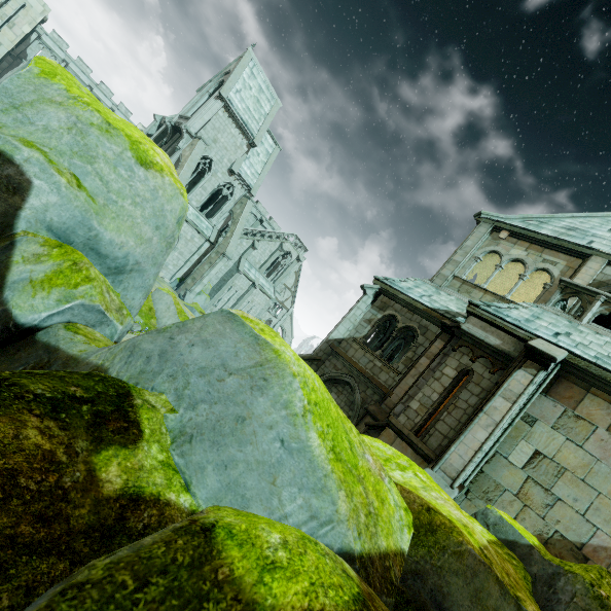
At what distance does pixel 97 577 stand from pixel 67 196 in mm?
3642

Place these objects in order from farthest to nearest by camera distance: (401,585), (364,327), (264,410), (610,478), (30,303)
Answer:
1. (364,327)
2. (610,478)
3. (30,303)
4. (401,585)
5. (264,410)

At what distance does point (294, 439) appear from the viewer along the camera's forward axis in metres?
1.91

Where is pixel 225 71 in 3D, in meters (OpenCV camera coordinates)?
(-7.27, -21.37, 30.18)

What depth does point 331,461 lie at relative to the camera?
1.94m

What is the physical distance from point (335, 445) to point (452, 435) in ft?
26.8

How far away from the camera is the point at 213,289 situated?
37.2 metres

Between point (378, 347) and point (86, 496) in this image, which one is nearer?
point (86, 496)

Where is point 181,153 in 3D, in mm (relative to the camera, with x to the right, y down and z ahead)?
(-10597, -12985, 28284)

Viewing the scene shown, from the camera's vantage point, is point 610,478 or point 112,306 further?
point 610,478

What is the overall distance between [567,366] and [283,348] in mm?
9021

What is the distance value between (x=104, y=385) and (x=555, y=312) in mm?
11786

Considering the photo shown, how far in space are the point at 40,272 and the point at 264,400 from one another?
2329 millimetres

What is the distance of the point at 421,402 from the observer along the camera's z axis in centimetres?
964

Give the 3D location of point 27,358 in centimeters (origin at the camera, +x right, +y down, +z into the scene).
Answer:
(-214, 41, 255)

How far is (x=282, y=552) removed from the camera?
0.93 meters

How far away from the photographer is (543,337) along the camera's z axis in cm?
888

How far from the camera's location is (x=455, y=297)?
13733mm

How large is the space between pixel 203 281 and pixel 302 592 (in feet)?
101

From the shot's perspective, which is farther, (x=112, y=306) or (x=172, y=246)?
(x=172, y=246)

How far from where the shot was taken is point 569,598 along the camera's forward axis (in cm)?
374

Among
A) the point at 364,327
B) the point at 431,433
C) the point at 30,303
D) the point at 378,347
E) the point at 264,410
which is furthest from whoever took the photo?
the point at 378,347

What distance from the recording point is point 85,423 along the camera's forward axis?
1.59m
